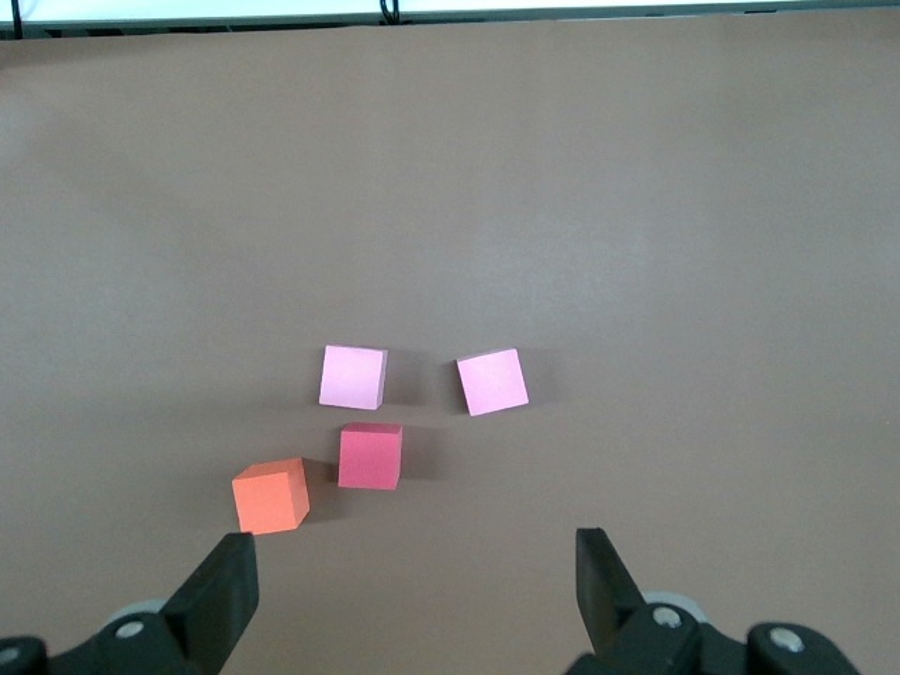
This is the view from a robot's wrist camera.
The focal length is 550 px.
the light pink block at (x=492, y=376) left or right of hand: Right.
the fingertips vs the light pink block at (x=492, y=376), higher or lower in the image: Lower.
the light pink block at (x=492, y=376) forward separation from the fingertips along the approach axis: 40 cm.
